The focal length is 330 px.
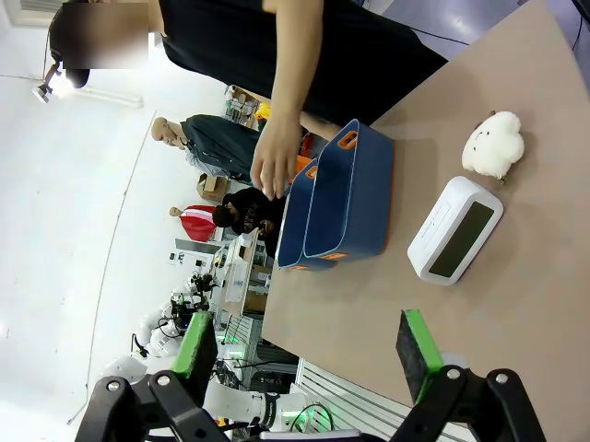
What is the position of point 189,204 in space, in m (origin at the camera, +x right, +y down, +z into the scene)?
(-1.667, -0.346, 5.036)

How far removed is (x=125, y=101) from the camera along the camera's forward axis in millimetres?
4421

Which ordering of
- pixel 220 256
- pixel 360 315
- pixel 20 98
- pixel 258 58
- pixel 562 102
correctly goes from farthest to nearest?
pixel 20 98 → pixel 220 256 → pixel 258 58 → pixel 360 315 → pixel 562 102

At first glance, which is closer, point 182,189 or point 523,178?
point 523,178

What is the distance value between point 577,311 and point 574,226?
0.087 metres

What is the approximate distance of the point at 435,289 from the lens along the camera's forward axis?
451 mm

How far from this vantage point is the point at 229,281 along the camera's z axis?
2371 millimetres

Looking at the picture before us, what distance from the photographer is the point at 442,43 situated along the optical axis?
1.778 m

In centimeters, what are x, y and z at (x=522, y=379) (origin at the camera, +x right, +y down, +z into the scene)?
(24.2, 16.3, 27.2)

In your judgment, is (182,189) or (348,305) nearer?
(348,305)

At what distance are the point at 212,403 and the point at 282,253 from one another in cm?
51.9

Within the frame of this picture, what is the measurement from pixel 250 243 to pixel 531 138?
1.953 meters

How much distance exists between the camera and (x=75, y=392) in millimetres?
3652

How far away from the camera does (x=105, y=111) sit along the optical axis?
4.487m

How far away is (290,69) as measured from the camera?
0.563 m

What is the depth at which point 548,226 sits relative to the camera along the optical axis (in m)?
0.294

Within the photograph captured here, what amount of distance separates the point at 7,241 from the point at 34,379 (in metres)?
2.065

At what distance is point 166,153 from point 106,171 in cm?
100.6

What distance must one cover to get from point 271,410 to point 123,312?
4.085 meters

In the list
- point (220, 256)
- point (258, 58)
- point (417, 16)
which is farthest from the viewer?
point (220, 256)

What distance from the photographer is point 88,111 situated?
4.360m

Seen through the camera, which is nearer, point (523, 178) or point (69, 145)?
point (523, 178)

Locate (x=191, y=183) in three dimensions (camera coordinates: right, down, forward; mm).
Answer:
(-1661, -687, 5090)
